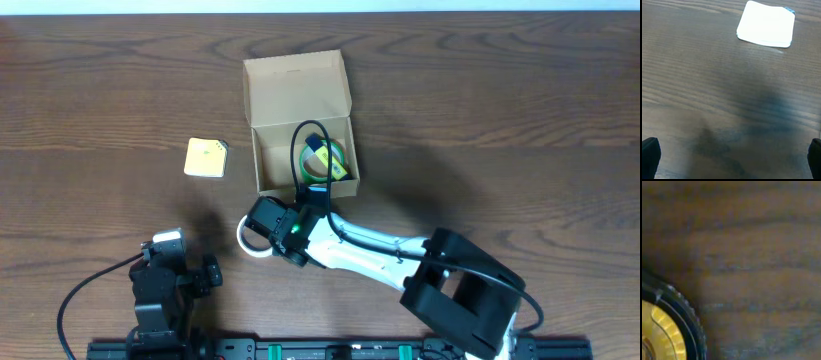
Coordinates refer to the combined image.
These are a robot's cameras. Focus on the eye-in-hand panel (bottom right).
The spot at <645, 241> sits 8.8 centimetres from the camera.
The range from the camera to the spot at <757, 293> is 9.4 centimetres.
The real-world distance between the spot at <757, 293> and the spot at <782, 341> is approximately 1.5 centimetres.
